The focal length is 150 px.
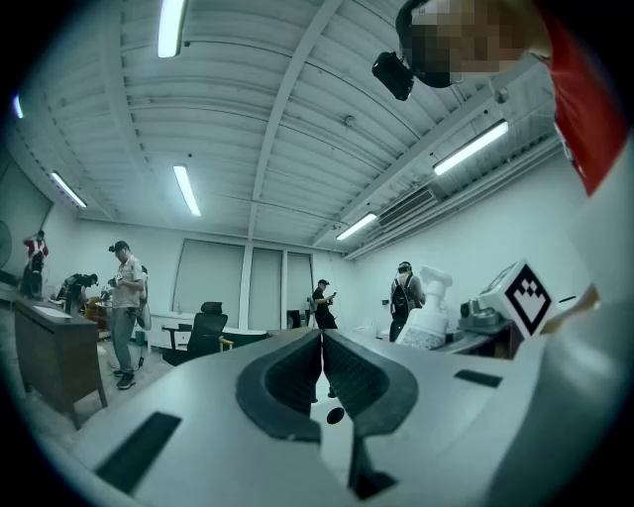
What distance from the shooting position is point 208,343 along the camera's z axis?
1.341 m

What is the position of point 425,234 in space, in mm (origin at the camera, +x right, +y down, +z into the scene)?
(2349, -425, 2858)

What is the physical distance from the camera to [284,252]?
3950 mm

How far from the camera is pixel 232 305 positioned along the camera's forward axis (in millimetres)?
3053

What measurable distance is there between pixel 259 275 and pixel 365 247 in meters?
2.859

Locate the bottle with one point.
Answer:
(427, 314)

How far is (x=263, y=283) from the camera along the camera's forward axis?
3.509 metres

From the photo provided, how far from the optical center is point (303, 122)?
1.343 m

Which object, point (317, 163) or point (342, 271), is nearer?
point (317, 163)

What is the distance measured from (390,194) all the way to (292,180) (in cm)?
176.2

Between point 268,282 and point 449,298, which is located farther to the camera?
point 268,282

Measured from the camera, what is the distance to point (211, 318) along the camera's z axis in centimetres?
169.4

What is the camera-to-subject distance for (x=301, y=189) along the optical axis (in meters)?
2.391

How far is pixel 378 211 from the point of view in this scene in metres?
2.945

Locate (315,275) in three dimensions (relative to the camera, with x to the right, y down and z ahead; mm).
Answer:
(-79, 622, 4111)

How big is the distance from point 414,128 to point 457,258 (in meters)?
2.353

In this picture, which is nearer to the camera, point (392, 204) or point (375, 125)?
point (375, 125)

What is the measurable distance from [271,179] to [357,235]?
2.627 metres
